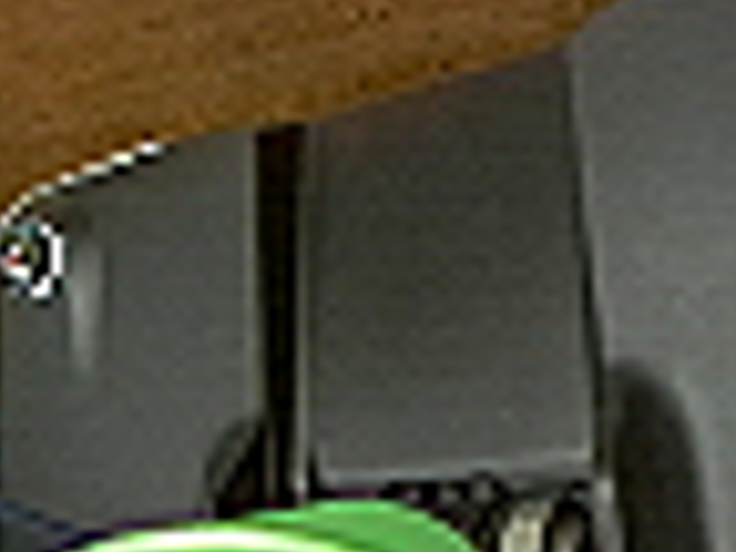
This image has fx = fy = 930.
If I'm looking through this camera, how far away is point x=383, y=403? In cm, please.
51.0 centimeters.
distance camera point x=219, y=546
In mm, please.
Point x=219, y=546 sits about 120 millimeters away.
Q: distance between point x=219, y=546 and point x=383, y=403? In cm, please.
Somewhere around 39.2 centimeters.
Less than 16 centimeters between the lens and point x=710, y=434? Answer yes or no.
no
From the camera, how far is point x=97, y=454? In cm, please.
Its depth is about 57.0 centimeters.
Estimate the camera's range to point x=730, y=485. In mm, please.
I'd estimate 373 millimeters.
